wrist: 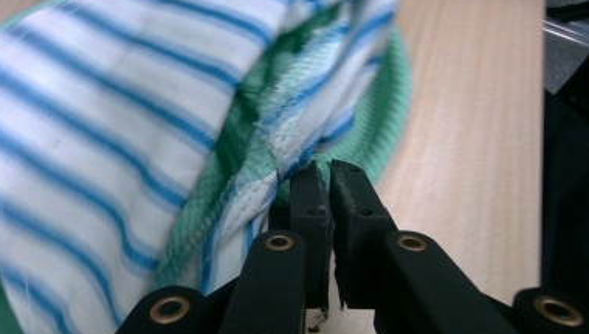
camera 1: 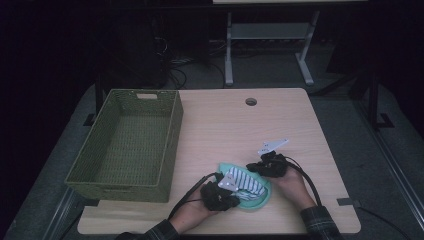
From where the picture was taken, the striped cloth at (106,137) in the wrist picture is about 9 cm away.
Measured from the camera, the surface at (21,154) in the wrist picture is 9 cm away.
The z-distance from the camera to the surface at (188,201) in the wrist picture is 9 cm.
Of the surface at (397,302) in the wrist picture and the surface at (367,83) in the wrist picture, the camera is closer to the surface at (397,302) in the wrist picture.
